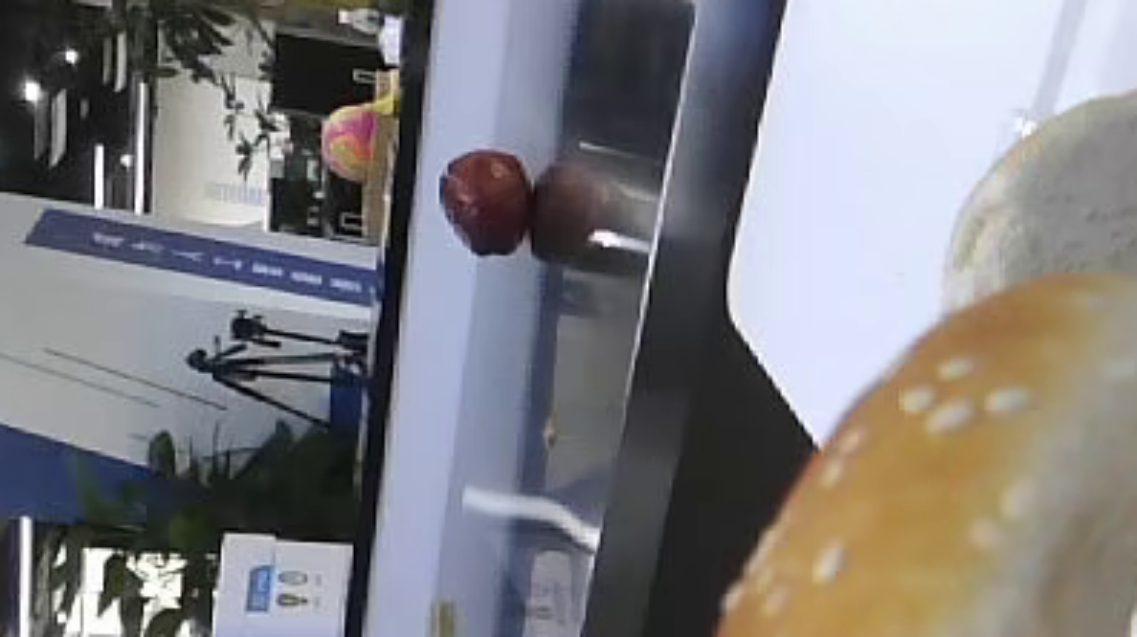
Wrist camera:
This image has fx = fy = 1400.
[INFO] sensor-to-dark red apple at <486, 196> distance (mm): 1109
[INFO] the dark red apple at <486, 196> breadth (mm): 67
